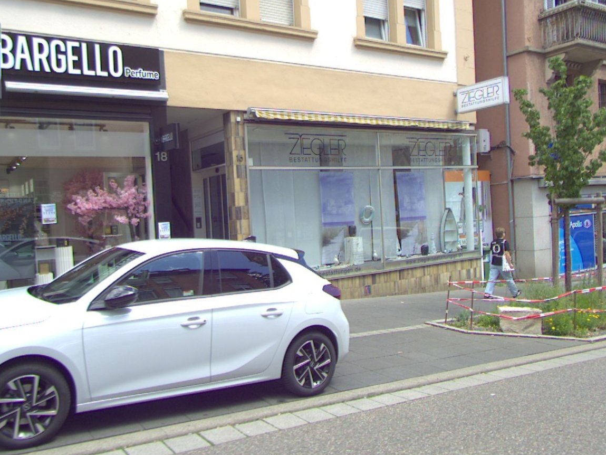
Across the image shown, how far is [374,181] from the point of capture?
39.5ft

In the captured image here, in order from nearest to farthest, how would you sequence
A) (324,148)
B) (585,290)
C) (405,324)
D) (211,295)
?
(211,295)
(405,324)
(585,290)
(324,148)

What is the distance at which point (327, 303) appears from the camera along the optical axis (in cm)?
518

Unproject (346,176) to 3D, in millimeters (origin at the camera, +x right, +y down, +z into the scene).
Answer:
(999, -1161, 12384)

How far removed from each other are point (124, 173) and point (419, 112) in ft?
24.0

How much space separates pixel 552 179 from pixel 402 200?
14.1 feet

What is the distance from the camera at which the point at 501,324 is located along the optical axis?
853 cm

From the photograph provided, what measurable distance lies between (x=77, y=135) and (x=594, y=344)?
824 cm

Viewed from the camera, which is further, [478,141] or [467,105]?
[478,141]

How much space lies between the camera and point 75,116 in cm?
831

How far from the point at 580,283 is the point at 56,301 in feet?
29.4

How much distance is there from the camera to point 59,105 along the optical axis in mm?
7889

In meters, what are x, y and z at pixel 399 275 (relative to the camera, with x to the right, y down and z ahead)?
(2.24, 1.08, 12.57)

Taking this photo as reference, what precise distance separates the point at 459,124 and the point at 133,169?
8158mm

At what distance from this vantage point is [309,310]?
4994mm

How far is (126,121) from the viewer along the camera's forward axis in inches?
361

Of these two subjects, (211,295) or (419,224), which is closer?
(211,295)

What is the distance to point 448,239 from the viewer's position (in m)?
14.4

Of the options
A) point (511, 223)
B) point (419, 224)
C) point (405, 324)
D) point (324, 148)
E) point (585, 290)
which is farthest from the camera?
point (511, 223)

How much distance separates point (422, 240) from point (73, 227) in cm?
879

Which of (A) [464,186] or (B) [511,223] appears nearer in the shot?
(A) [464,186]

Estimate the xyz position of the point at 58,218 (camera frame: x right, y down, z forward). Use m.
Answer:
(-5.84, -0.20, 11.86)

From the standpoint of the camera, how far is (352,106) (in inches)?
457
